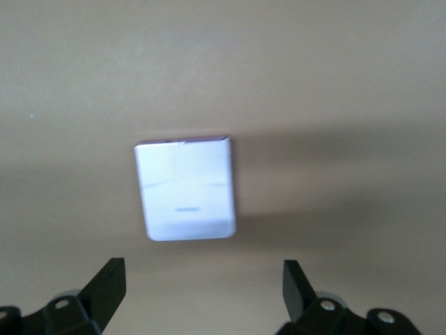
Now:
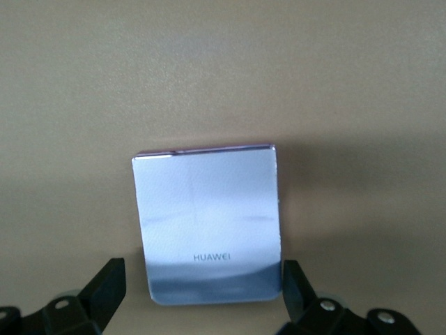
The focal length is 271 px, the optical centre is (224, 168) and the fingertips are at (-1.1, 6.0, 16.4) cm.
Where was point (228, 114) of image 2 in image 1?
[201, 114]
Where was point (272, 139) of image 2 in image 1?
[230, 133]
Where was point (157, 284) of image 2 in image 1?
[152, 227]
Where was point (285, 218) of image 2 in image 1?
[238, 184]
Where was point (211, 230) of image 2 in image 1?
[187, 192]
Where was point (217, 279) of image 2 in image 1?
[191, 224]
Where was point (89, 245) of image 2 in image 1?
[105, 203]
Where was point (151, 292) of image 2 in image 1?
[149, 232]
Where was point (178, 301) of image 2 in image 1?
[166, 238]
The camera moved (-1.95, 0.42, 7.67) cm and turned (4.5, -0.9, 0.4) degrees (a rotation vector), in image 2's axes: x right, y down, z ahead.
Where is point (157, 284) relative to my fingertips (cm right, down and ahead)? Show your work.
Same point in image 1: (152, 227)
Lens distortion: small
Corrected for the turn = (152, 227) rotated by (-4.5, 0.9, -0.4) degrees = (156, 250)
Parallax in y = 250 - 284 = -34 px
Pixels from centre = 250 - 168 = 82 px
Depth = (focal length · move down - pixels from centre · move ahead) / parallax = (271 · 0.42 - 82 · 7.67) / (-34) = (113.82 - 628.94) / (-34) = -515.12 / (-34) = 15.2 cm
Right of the camera = (x - centre x) · depth / focal length = (157 - 224) · 15.2 / 271 = -3.8 cm
Down from the camera = (y - centre y) · depth / focal length = (284 - 168) · 15.2 / 271 = 6.5 cm
From the fingertips = (right, down, depth) - fingertips = (-3.8, 6.5, 15.2) - (-1.1, 6.0, 16.4) = (-2.7, 0.5, -1.2) cm
Between the fingers? maybe
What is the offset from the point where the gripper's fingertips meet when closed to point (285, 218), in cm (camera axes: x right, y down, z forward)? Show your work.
Same point in image 1: (238, 184)
Lens distortion: small
Corrected for the turn = (238, 184) rotated by (-4.5, 0.9, -0.4) degrees = (243, 205)
Parallax in x = 243 - 285 = -42 px
Pixels from centre = 243 - 224 = 19 px
Depth = (focal length · move right - pixels from centre · move ahead) / parallax = (271 · (-1.95) - 19 · 7.67) / (-42) = (-528.45 - 145.73) / (-42) = -674.18 / (-42) = 16.1 cm
Right of the camera = (x - centre x) · depth / focal length = (285 - 224) · 16.1 / 271 = 3.6 cm
Down from the camera = (y - centre y) · depth / focal length = (218 - 168) · 16.1 / 271 = 3.0 cm
From the fingertips = (right, down, depth) - fingertips = (3.6, 3.0, 16.1) - (-1.1, 6.0, 16.4) = (4.7, -3.0, -0.3) cm
Between the fingers? no
